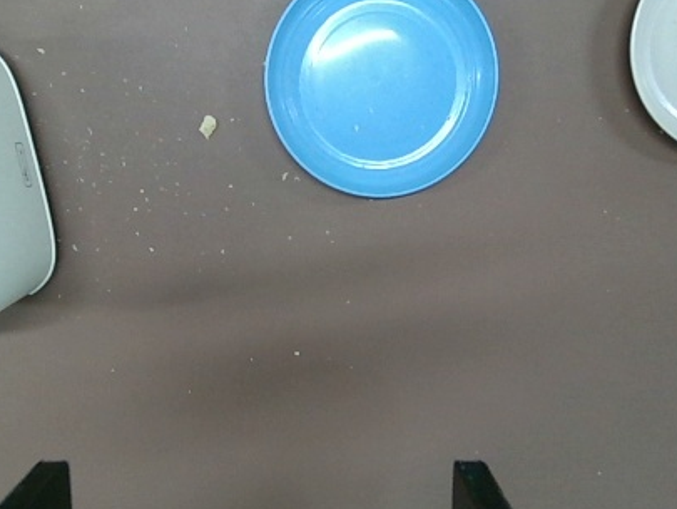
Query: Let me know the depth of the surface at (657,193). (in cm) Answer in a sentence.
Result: The z-distance from the camera to the surface at (657,193) is 60.7 cm.
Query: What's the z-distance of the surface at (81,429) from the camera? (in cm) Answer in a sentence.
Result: The surface at (81,429) lies at roughly 62.2 cm from the camera.
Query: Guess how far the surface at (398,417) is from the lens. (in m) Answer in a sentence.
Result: The z-distance from the camera to the surface at (398,417) is 0.640 m.
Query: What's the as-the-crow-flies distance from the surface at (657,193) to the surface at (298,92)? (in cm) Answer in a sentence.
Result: Between the surface at (657,193) and the surface at (298,92), the distance is 34.3 cm.
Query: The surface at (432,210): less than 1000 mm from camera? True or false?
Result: True.
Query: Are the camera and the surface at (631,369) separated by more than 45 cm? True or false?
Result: True.
